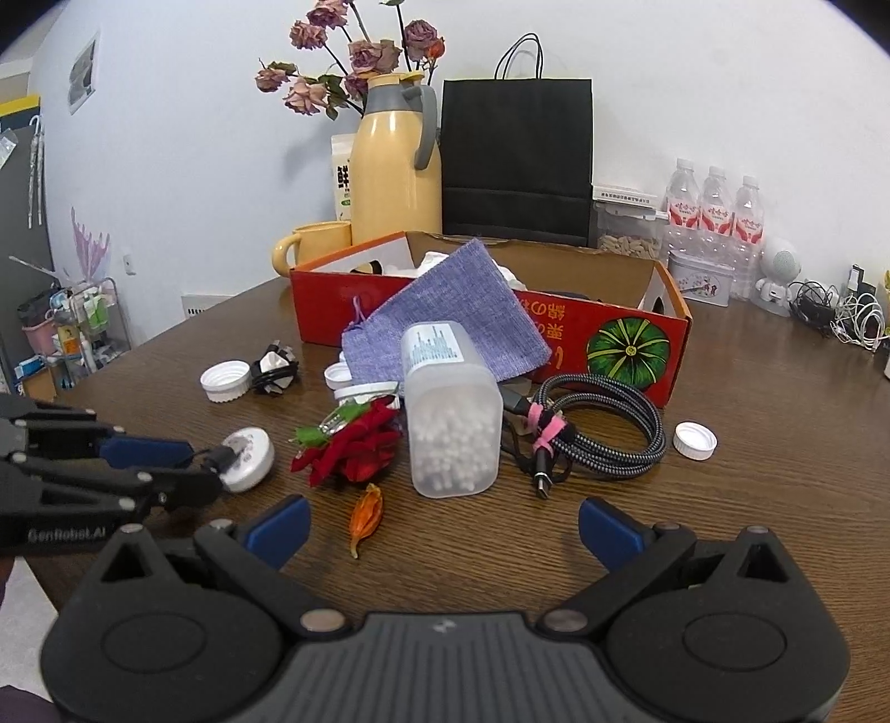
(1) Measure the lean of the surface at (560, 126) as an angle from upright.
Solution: 0 deg
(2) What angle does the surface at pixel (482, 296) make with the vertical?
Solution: 1 deg
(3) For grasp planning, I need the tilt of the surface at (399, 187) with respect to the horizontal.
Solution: 90 deg
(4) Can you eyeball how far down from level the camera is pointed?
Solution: 26 deg
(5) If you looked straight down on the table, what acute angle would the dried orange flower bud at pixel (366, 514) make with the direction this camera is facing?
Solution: 18 deg
